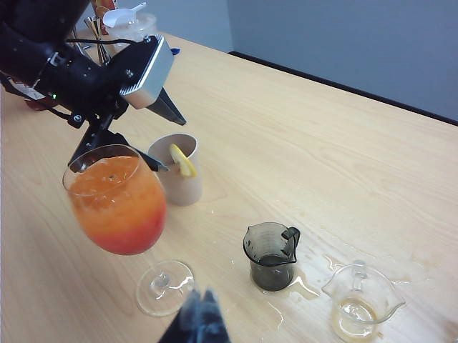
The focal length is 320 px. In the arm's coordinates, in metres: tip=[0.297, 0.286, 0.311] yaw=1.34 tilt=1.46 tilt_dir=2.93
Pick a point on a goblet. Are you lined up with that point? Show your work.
Goblet: at (123, 207)
Where the gripper would land if it went straight down: below the picture
Offset right in the picture ~ -0.095 m
Offset up in the picture ~ 0.137 m
Picture right, in the arm's axes = (cos(yaw), sin(yaw)) = (cos(1.34), sin(1.34)) = (0.229, 0.973)
Picture up, in the arm's axes = (-sin(yaw), cos(yaw)) = (-0.973, 0.229)
Move = offset right * picture right + offset up * picture up = -0.095 * (0.229, 0.973) + 0.137 * (-0.973, 0.229) = (-0.155, -0.061) m
Target = tip + move = (0.297, 0.286) + (-0.155, -0.061) = (0.142, 0.225) m
Length of the move = sqrt((-0.155)**2 + (-0.061)**2) = 0.167 m
Lined up (within 0.02 m)? 0.167 >= 0.02, so no
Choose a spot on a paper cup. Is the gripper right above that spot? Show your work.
Paper cup: at (180, 191)
Where the gripper would land if it went straight down: below the picture
Offset right in the picture ~ -0.100 m
Offset up in the picture ~ 0.304 m
Picture right, in the arm's axes = (cos(yaw), sin(yaw)) = (cos(1.34), sin(1.34)) = (0.229, 0.973)
Picture up, in the arm's axes = (-sin(yaw), cos(yaw)) = (-0.973, 0.229)
Move = offset right * picture right + offset up * picture up = -0.100 * (0.229, 0.973) + 0.304 * (-0.973, 0.229) = (-0.319, -0.028) m
Target = tip + move = (0.297, 0.286) + (-0.319, -0.028) = (-0.022, 0.258) m
Length of the move = sqrt((-0.319)**2 + (-0.028)**2) = 0.320 m
Lined up (within 0.02 m)? 0.320 >= 0.02, so no
